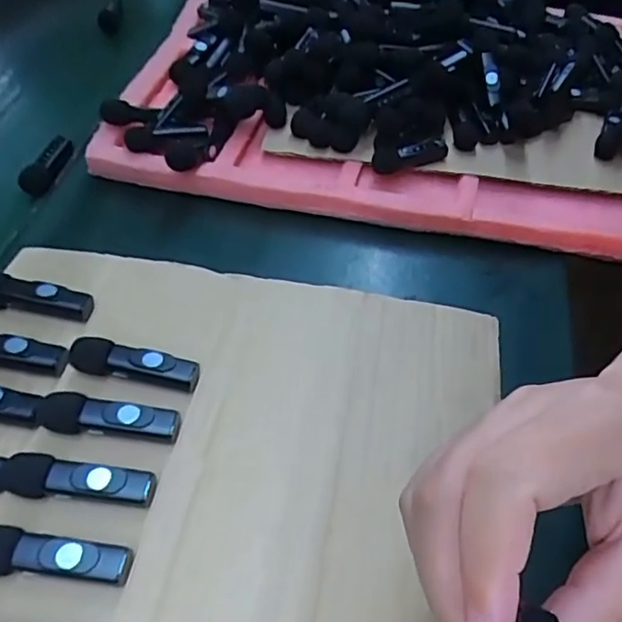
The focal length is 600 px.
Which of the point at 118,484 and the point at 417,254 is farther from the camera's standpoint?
the point at 417,254

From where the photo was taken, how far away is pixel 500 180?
474mm

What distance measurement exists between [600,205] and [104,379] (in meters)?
0.39

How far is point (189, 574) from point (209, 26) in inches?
19.77

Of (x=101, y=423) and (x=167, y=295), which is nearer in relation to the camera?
(x=101, y=423)

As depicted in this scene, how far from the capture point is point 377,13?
1.778 ft

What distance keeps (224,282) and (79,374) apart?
0.326 ft

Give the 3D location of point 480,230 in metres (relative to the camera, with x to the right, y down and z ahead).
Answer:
(0.130, -0.062, 0.449)

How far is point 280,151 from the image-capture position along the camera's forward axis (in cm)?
49.3

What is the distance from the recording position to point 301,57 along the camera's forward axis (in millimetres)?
510

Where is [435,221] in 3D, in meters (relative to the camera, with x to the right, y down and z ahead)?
(0.096, -0.069, 0.454)

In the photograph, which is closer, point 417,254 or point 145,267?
point 145,267

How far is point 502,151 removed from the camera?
0.49 metres

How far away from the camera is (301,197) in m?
0.47

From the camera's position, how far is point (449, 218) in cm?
45.0

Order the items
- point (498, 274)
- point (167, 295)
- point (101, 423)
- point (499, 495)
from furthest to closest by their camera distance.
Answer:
point (498, 274) > point (167, 295) > point (101, 423) > point (499, 495)

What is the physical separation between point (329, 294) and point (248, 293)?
49mm

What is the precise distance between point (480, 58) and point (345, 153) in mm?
146

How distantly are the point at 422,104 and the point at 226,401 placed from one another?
0.30 metres

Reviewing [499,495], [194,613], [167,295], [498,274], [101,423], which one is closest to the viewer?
[499,495]

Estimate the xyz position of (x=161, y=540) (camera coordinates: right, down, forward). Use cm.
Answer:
(-6.5, 10.2, 27.1)

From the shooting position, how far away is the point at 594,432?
0.499 ft

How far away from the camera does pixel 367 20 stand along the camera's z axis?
0.54 meters
